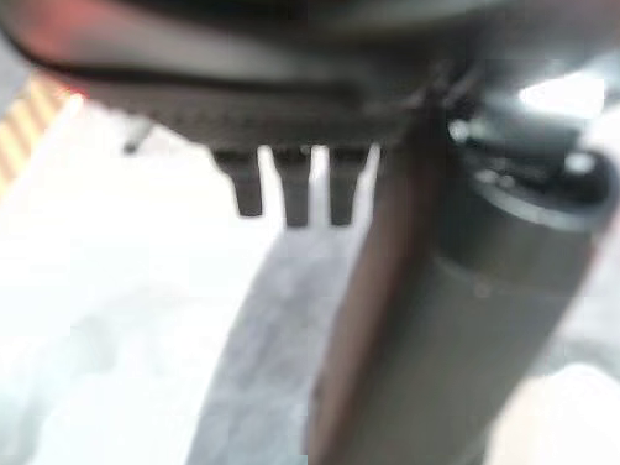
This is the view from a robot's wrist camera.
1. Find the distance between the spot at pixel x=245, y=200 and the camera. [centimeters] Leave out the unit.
14.5
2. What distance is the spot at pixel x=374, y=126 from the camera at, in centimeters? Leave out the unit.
6.4
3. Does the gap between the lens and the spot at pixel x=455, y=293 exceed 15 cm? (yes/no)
No.
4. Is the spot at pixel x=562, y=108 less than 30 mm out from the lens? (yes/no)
No.
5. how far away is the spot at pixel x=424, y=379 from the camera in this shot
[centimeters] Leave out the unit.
7.2
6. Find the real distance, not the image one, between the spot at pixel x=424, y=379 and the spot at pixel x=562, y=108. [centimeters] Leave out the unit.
5.2
